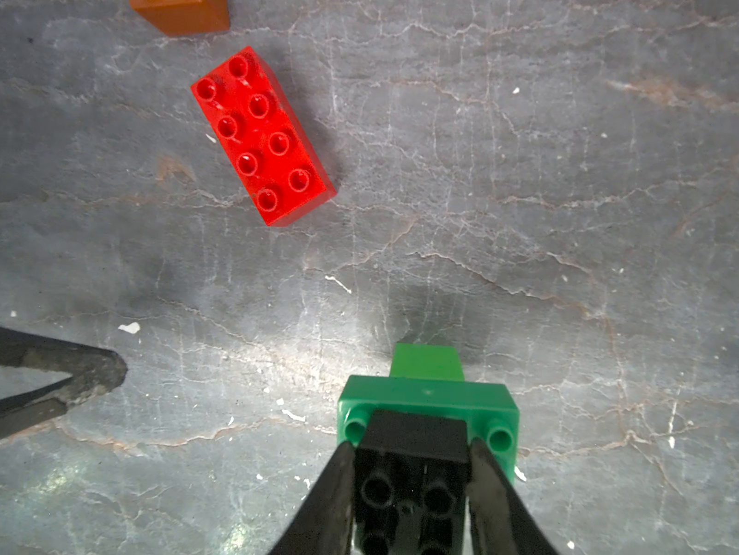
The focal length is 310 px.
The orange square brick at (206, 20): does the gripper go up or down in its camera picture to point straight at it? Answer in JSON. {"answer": "up"}
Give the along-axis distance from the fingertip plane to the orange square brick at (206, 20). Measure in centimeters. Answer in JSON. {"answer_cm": 11.0}
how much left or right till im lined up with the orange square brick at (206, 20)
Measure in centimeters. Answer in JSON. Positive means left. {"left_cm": 9.4}
